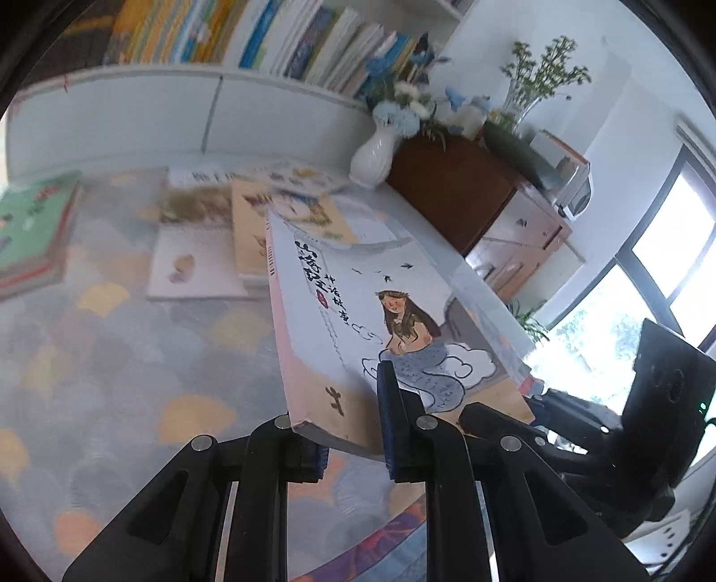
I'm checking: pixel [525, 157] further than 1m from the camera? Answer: No
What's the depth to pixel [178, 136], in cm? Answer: 38.5cm
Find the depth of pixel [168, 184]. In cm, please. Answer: 31.5cm
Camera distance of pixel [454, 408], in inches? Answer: 6.2in
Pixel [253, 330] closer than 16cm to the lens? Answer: No
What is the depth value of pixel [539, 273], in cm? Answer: 147.2cm
